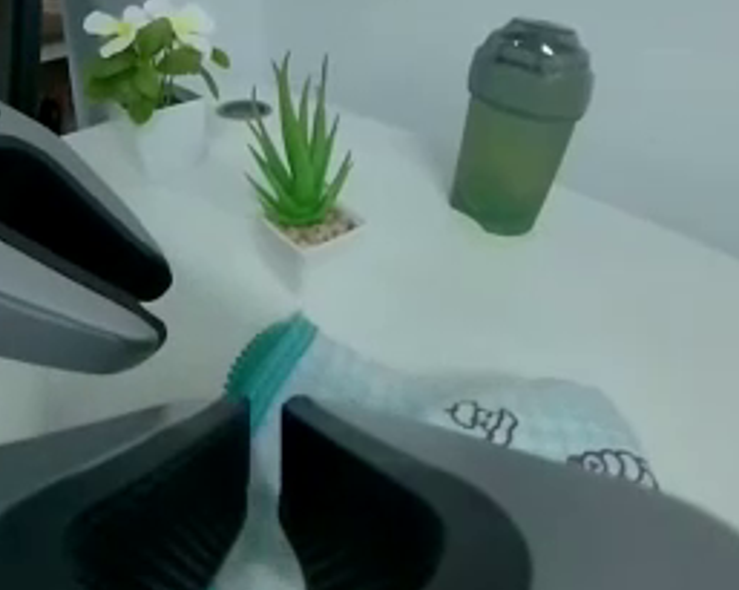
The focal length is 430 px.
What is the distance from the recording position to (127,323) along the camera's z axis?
0.127 meters

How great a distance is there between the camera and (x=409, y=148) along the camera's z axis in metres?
0.448

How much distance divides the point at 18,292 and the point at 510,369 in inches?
9.34

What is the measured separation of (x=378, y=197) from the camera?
14.49 inches

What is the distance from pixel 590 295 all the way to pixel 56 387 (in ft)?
1.112

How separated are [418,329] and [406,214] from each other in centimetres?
12.3

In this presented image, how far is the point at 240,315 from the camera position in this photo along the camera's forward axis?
9.82 inches

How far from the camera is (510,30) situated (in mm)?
264

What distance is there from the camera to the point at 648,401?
245 millimetres

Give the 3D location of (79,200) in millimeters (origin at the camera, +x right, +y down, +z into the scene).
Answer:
(-109, -32, 137)

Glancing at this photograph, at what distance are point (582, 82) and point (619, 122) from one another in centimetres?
22.5

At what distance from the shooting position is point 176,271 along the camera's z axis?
26.4 cm

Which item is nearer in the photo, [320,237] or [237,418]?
[237,418]

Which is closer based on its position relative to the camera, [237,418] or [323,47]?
[237,418]

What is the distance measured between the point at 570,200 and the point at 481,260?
156mm

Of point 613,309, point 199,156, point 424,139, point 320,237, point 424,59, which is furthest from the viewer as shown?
point 424,59

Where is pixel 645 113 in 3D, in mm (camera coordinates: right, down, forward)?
(306, -177, 417)

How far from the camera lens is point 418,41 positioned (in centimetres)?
50.1

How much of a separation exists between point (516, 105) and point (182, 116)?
0.255 m

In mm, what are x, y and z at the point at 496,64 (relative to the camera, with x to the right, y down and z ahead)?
(90, -148, 264)

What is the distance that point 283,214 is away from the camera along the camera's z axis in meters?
0.238

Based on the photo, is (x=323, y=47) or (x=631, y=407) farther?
(x=323, y=47)

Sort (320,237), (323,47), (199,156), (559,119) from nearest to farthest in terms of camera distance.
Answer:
(320,237), (559,119), (199,156), (323,47)
